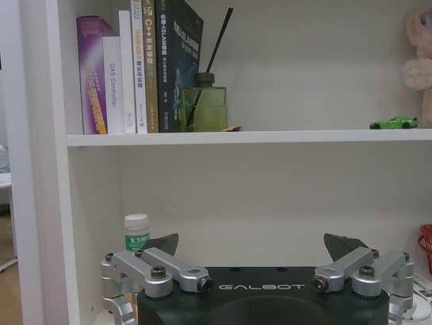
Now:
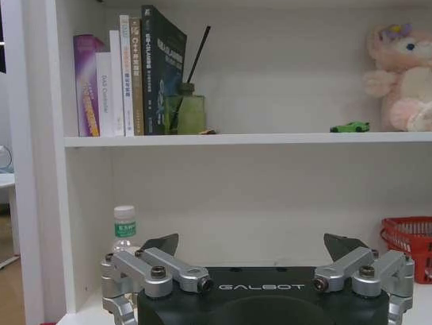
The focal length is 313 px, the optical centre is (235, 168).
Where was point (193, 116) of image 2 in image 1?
[213, 111]
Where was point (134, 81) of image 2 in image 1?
[147, 70]
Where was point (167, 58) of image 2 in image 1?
[183, 45]
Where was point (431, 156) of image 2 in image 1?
out of view
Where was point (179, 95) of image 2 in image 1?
[197, 88]
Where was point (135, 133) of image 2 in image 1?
[149, 130]
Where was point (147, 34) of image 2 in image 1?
[163, 15]
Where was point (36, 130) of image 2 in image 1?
[34, 128]
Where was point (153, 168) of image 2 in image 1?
[165, 169]
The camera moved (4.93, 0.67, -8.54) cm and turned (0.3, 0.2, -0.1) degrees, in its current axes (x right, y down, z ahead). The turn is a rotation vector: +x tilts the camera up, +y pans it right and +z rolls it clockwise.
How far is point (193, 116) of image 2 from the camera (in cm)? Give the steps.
Match in image 1: (213, 111)
Lens distortion: small
Corrected for the turn = (213, 111) rotated by (-0.3, -0.2, 0.1) degrees = (212, 113)
Parallax in x = 212 - 193 = 19 px
Pixels from centre = 212 - 235 = -23 px
Depth = (focal length · move right - pixels from centre · move ahead) / parallax = (313 · 4.93 - (-23) · (-8.54)) / 19 = (1543.09 - 196.42) / 19 = 1346.67 / 19 = 70.9 cm
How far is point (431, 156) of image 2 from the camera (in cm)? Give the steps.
Match in image 1: out of view, so can't triangulate
Depth ≈ 84.4 cm
